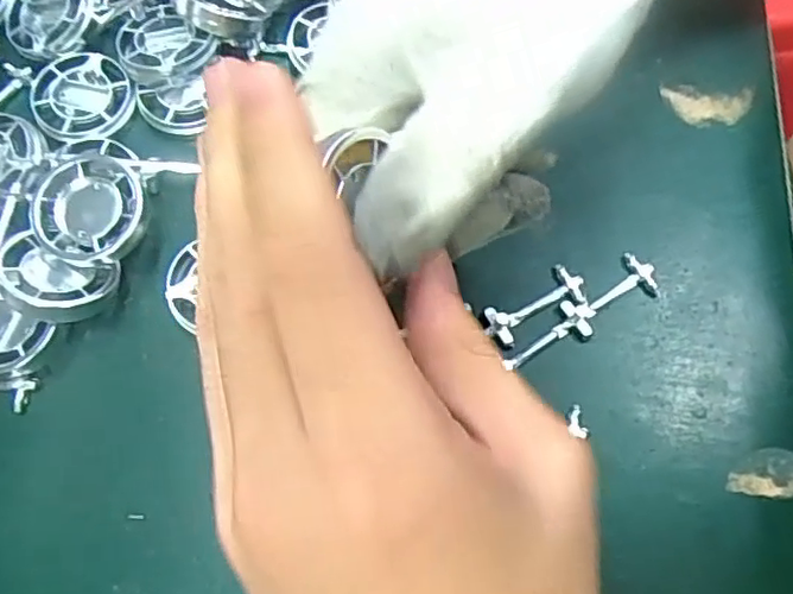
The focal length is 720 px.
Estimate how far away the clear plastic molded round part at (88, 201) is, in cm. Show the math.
Opposite edges: (30, 208), (146, 208)
Physical span ≈ 4.0 cm
Apparent span = 146 − 30 = 116 px
Depth = focal length × physical span / apparent span = 720 × 4.0 / 116 = 24.8 cm
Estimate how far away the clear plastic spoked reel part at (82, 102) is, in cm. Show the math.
Opposite edges: (28, 97), (136, 97)
Physical span ≈ 4.2 cm
Apparent span = 136 − 28 = 108 px
Depth = focal length × physical span / apparent span = 720 × 4.2 / 108 = 28.0 cm
